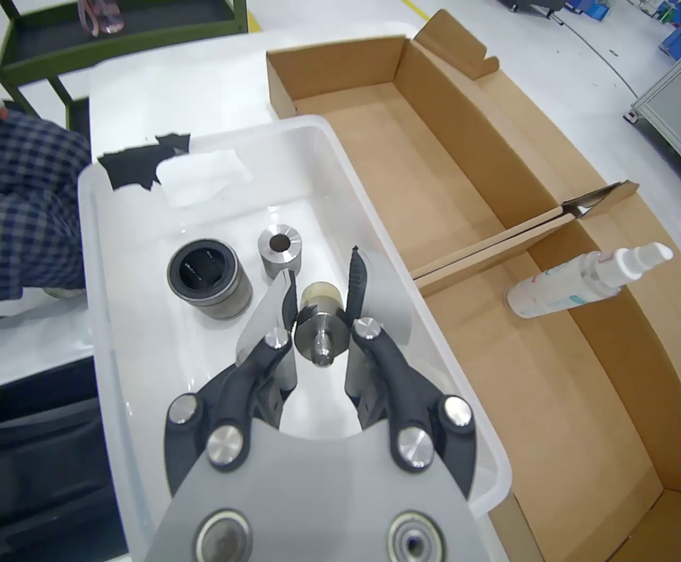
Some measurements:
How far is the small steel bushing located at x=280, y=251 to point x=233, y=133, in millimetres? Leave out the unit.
102
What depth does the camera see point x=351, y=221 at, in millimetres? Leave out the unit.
218
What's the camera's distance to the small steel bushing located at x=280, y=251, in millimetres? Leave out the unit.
234
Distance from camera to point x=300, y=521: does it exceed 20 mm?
Yes
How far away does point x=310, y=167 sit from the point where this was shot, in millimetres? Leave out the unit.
259
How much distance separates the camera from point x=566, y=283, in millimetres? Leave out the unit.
204
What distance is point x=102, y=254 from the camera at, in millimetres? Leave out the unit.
162
